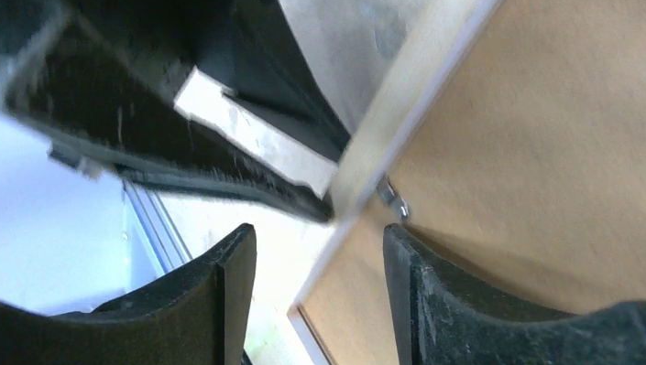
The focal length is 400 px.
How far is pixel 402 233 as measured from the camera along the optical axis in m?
0.13

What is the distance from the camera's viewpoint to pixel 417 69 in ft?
0.41

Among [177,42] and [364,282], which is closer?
[177,42]

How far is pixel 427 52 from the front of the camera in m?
0.12

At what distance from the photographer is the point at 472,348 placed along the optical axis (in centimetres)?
6.2

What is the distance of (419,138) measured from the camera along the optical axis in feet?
0.46

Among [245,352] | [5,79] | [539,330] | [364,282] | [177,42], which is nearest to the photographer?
[539,330]

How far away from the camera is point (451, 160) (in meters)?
0.13

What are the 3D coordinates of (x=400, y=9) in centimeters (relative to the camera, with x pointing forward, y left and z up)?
(14.7, -2.9, 6.4)

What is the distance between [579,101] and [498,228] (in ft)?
0.14

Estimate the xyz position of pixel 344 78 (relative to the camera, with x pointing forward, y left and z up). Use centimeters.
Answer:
(17.6, -0.9, 4.6)

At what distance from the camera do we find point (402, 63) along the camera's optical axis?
127 mm

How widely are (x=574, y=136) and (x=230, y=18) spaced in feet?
0.33

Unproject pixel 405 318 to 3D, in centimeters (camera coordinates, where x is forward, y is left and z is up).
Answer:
(11.2, -2.3, -3.9)

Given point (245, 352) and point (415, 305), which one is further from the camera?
point (245, 352)

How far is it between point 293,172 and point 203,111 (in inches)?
4.54

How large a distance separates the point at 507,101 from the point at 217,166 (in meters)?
0.09

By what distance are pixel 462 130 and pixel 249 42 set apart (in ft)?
0.23

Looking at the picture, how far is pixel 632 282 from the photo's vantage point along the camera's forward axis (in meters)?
0.10

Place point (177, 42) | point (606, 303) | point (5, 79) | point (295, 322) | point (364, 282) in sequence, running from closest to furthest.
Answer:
point (5, 79)
point (606, 303)
point (177, 42)
point (364, 282)
point (295, 322)

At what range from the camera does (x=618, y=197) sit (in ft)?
0.31

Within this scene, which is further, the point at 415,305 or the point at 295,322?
the point at 295,322

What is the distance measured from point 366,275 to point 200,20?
4.63 inches
